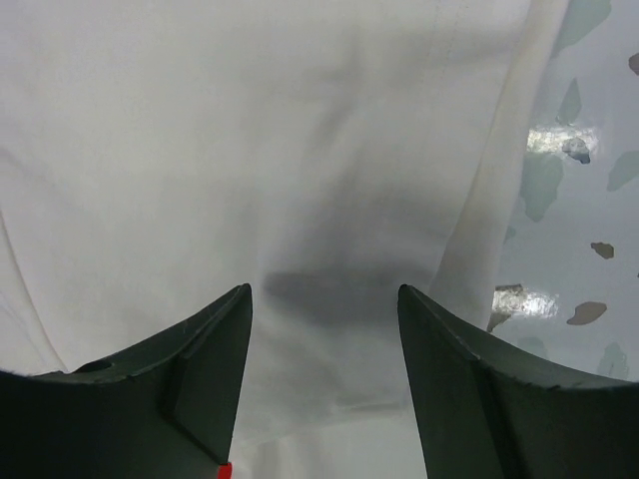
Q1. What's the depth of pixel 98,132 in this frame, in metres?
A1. 0.162

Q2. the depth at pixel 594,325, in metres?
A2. 0.150

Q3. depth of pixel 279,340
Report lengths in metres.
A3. 0.176

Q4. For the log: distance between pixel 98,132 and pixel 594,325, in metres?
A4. 0.214

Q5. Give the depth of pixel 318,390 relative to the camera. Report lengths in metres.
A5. 0.181

